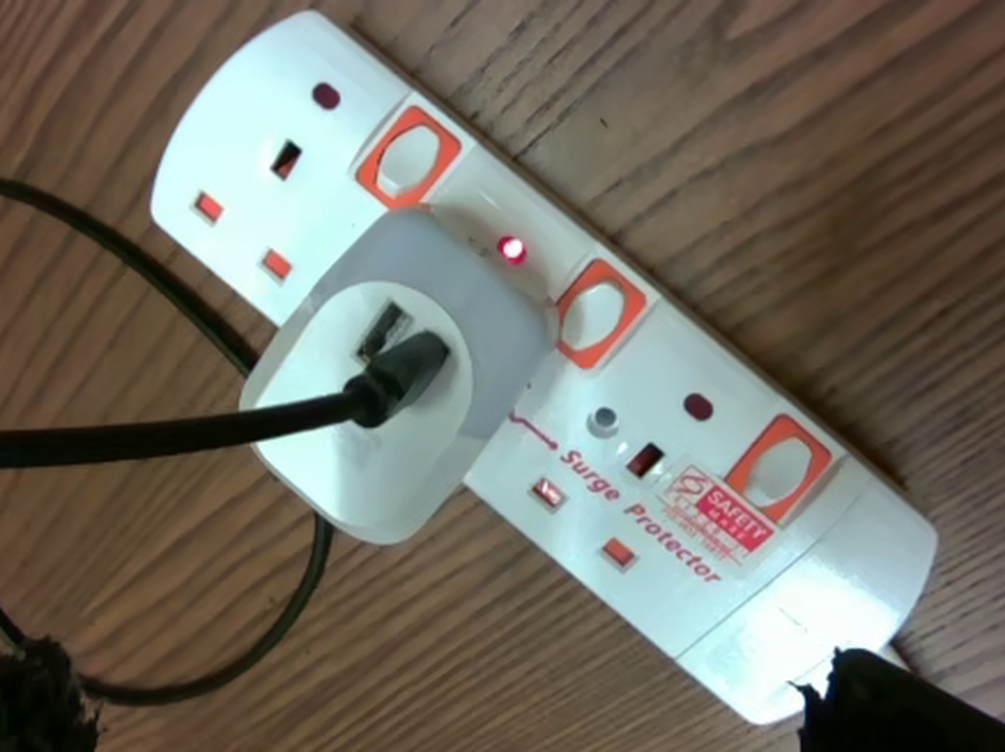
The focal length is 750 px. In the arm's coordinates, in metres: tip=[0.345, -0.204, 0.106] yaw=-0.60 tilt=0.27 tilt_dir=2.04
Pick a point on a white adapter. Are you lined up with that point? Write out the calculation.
White adapter: pixel (346, 477)
Going straight down, the gripper lands at: (553, 451)
Offset right in the image ≈ -0.039 m
Offset up in the image ≈ 0.002 m
Image right, in the arm's axes = (cos(yaw), sin(yaw)) = (cos(-0.60), sin(-0.60)) = (0.825, -0.565)
Image up, in the arm's axes = (-sin(yaw), cos(yaw)) = (0.565, 0.825)
Move = offset right × image right + offset up × image up = -0.039 × (0.825, -0.565) + 0.002 × (0.565, 0.825) = (-0.031, 0.024) m
Goal = tip + move = (0.345, -0.204) + (-0.031, 0.024) = (0.314, -0.180) m
Distance to move = √((-0.031)² + 0.024²) = 0.039 m
Lined up (within 0.02 m)? 0.039 ≥ 0.02, so no
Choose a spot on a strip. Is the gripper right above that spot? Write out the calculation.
Strip: pixel (746, 518)
Going straight down, the gripper lands at: (553, 451)
Offset right in the image ≈ 0.044 m
Offset up in the image ≈ -0.011 m
Image right, in the arm's axes = (cos(yaw), sin(yaw)) = (cos(-0.60), sin(-0.60)) = (0.825, -0.565)
Image up, in the arm's axes = (-sin(yaw), cos(yaw)) = (0.565, 0.825)
Move = offset right × image right + offset up × image up = 0.044 × (0.825, -0.565) + (-0.011) × (0.565, 0.825) = (0.030, -0.034) m
Goal = tip + move = (0.345, -0.204) + (0.030, -0.034) = (0.375, -0.238) m
Distance to move = √(0.030² + (-0.034)²) = 0.045 m
Lined up (within 0.02 m)? 0.045 ≥ 0.02, so no
